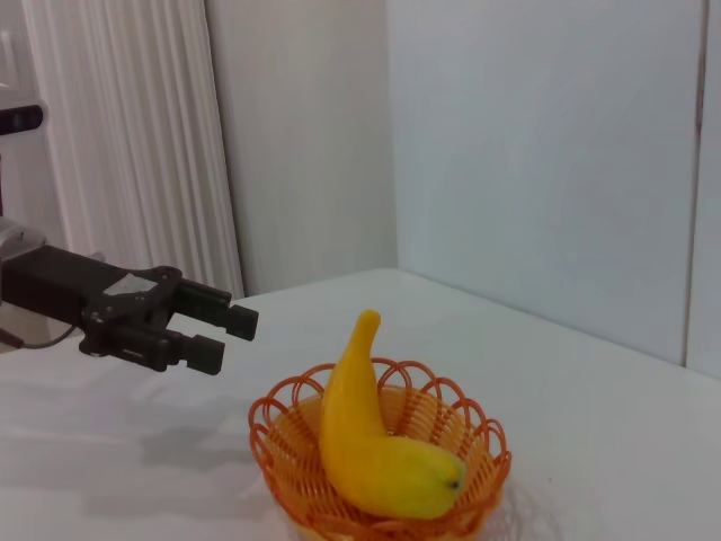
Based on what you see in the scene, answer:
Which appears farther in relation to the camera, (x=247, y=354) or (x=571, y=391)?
(x=247, y=354)

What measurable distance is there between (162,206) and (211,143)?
0.167m

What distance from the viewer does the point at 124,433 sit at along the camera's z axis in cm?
47.5

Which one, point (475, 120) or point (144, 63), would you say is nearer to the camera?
point (475, 120)

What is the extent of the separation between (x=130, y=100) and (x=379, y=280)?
0.794 meters

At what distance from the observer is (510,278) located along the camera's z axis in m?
0.657

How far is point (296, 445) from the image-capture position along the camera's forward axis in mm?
401

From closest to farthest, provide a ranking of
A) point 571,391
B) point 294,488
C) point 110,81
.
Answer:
point 294,488 < point 571,391 < point 110,81

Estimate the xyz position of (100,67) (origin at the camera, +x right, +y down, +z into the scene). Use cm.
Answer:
(-49.9, -38.3, 128.7)

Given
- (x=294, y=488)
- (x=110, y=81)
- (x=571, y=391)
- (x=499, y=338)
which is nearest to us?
(x=294, y=488)

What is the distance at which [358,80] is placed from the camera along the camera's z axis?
93.3 cm

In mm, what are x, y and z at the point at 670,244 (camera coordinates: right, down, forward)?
(219, -20, 497)

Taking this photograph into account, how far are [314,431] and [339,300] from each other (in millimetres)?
323

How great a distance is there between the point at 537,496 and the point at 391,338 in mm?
258

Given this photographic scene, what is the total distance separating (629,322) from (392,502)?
31.9cm

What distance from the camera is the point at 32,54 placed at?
48.37 inches

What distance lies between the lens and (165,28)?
4.323 ft

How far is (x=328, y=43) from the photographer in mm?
987

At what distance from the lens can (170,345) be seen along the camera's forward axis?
37.1 centimetres

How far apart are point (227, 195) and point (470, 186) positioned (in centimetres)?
92.0

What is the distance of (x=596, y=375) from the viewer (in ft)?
1.652

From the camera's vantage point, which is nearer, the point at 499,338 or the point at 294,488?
the point at 294,488

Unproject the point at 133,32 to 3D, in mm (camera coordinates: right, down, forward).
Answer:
(-440, -450, 1292)
